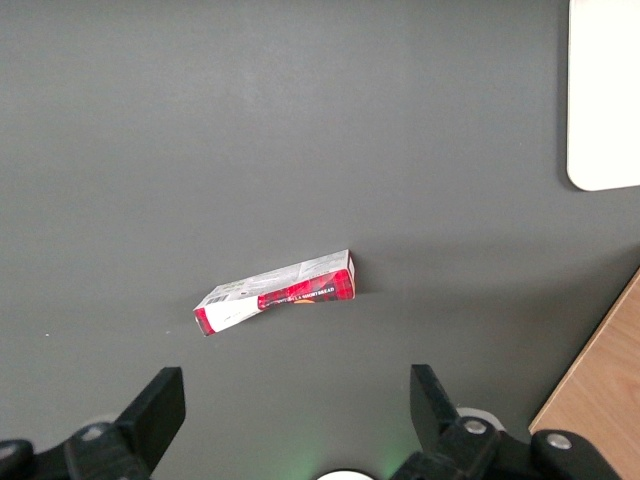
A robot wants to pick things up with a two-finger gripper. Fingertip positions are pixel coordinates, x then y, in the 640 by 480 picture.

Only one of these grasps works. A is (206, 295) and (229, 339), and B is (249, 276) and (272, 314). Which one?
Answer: B

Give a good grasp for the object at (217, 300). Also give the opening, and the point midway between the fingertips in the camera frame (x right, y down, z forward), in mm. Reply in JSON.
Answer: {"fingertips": [[270, 269], [284, 313]], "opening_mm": 64, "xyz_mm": [-60, 61, 513]}

